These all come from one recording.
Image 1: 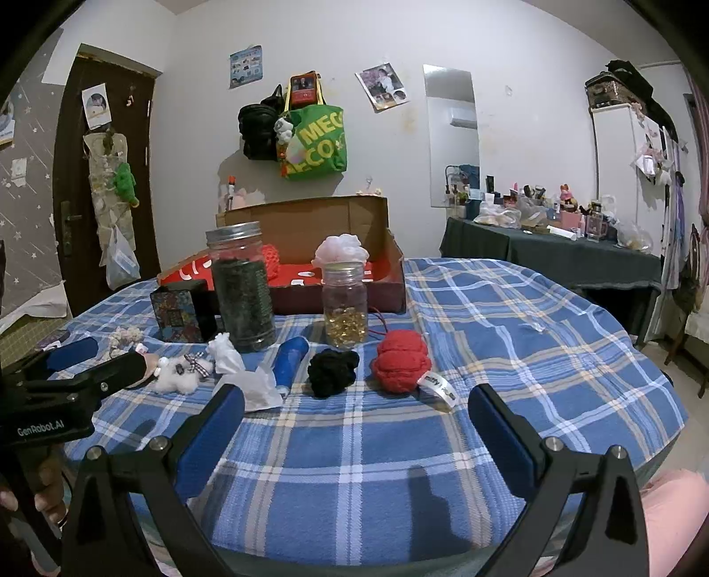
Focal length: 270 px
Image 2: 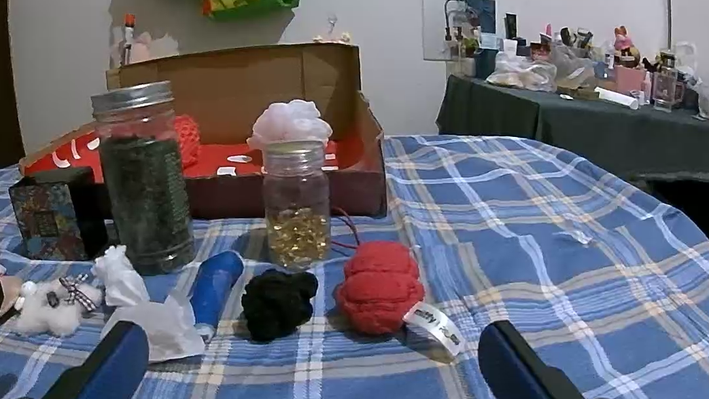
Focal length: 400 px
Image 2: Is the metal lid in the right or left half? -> left
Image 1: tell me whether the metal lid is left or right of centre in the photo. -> left
